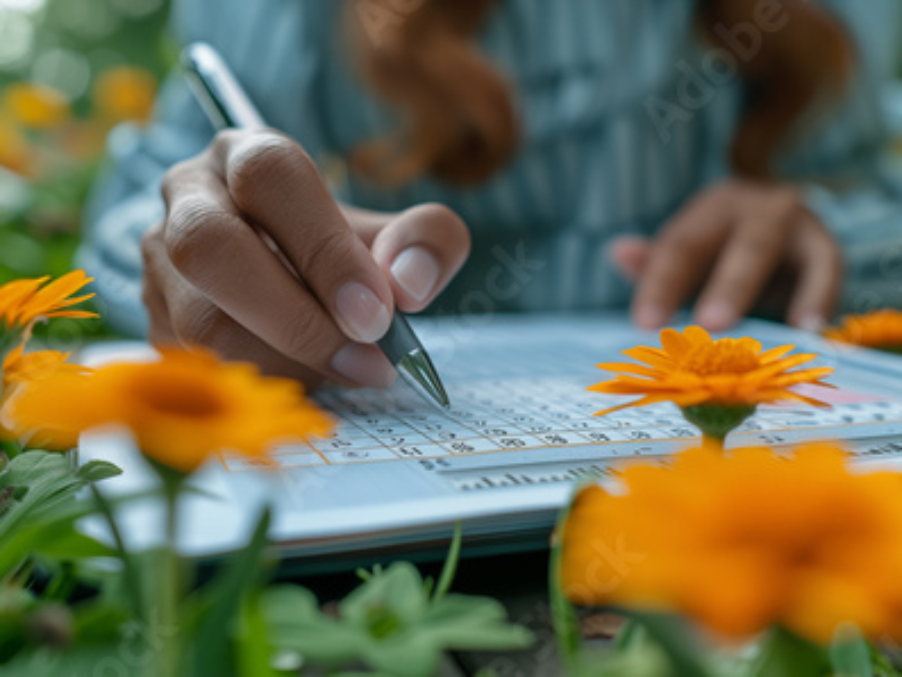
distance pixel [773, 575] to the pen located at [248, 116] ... 9.6 inches
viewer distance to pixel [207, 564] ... 8.5 inches
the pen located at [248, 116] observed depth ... 14.1 inches
